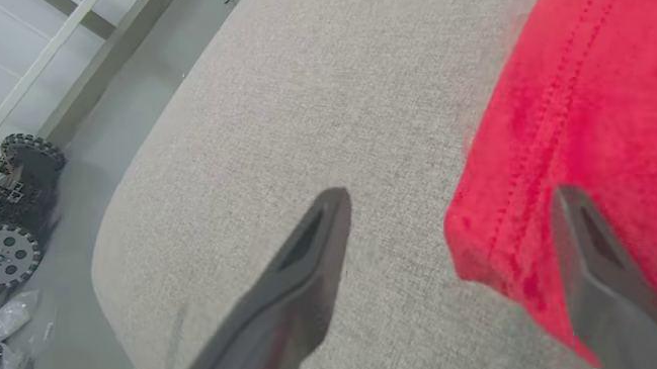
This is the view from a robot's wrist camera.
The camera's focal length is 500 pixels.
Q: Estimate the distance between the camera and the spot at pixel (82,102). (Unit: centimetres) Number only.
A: 183.4
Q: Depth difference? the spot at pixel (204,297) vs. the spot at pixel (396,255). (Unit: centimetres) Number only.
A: 9.7
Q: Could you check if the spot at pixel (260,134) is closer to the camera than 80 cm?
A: yes
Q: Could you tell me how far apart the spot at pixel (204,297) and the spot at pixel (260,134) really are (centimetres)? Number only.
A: 10.0
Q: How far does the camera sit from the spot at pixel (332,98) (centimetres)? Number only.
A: 27.4
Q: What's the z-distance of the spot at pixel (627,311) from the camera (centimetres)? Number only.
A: 6.6
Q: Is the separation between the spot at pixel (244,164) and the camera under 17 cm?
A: no
